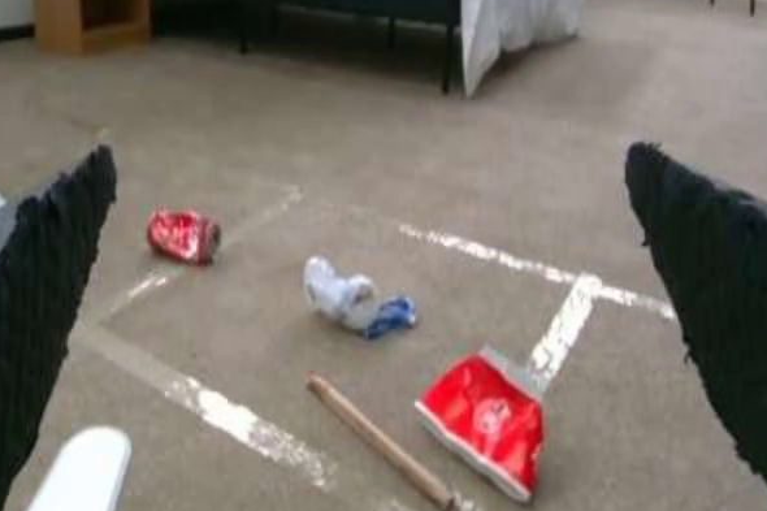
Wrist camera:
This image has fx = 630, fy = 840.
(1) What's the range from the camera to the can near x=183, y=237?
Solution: 118.0 centimetres.
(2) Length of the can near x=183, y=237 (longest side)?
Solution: 14.1 centimetres.
